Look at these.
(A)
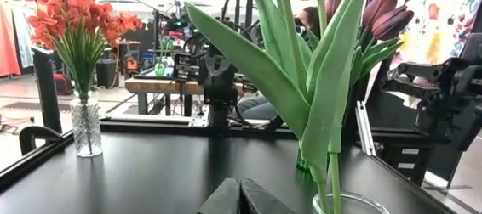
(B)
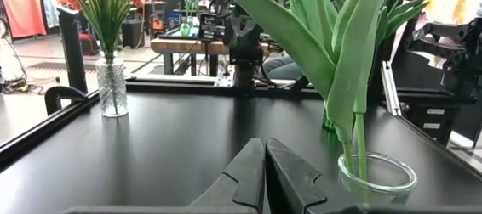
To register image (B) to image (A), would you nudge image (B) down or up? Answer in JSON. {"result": "down"}
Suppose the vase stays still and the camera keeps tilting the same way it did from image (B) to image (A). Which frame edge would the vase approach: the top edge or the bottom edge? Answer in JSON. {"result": "the bottom edge"}
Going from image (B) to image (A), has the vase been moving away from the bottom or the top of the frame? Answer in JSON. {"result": "the top"}
